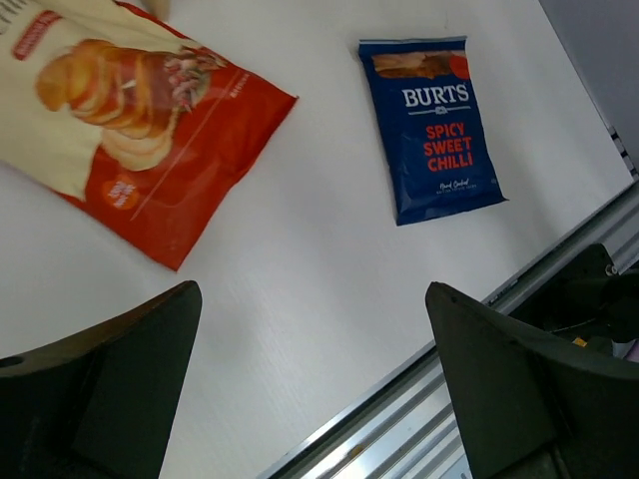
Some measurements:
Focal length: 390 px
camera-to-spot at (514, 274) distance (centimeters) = 44.4
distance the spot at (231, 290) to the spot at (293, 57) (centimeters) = 24.0
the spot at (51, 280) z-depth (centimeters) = 29.0
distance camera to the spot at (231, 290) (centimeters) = 33.4
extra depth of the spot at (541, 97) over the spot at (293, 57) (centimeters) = 11.6
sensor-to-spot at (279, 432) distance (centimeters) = 32.9
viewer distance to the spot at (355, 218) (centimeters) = 38.6
